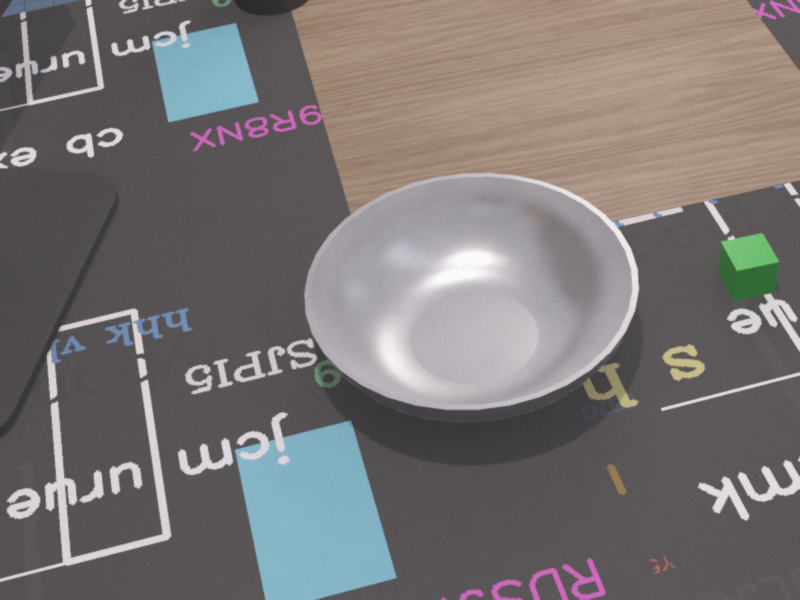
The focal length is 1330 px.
Q1. At what distance from the camera does the block @ (748,267) appear? (in inches) Roughly is fine.
A1. 28 inches from the camera.

Q2. distance from camera to the bowl @ (471,296)? (in inches) Roughly is fine.
A2. Close to 29 inches.

Q3. In three-dimensional space, how far apart are the block @ (748,267) and the bowl @ (471,296)? (in inches) Roughly is fine.
A3. Best guess: 6 inches.

